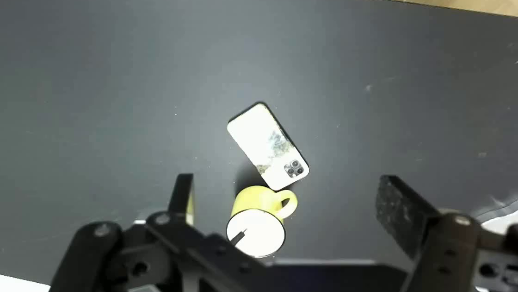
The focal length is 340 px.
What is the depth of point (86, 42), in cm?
54.3
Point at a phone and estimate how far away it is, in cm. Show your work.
Location: (255, 131)
Edge pixels: (243, 112), (292, 182)
Apparent size = sqrt((292 - 243)^2 + (182 - 112)^2) = 85 px
Physical size ≈ 15.0 cm
Distance = focal length * physical size / apparent size = 340 * 15.0 / 85 = 60.0 cm
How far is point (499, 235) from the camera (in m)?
0.115
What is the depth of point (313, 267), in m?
0.096
